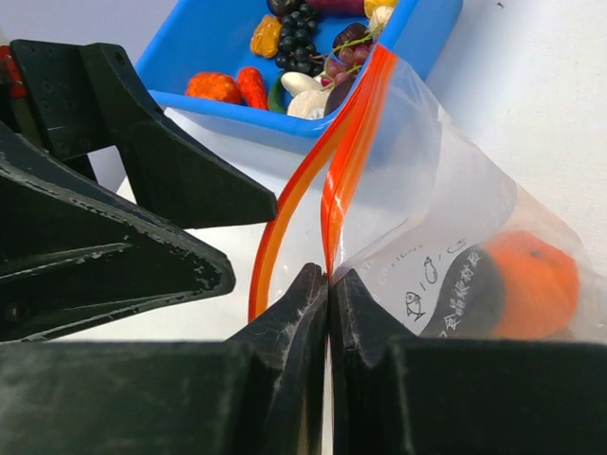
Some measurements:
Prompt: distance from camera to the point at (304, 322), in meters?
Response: 0.092 m.

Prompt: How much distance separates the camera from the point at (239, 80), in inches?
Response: 23.4 in.

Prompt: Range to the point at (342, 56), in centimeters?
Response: 47.7 cm.

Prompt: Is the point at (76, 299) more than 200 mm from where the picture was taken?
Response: No.

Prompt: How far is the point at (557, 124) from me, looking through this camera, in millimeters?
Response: 363 mm.

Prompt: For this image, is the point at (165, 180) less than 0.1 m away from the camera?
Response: No.

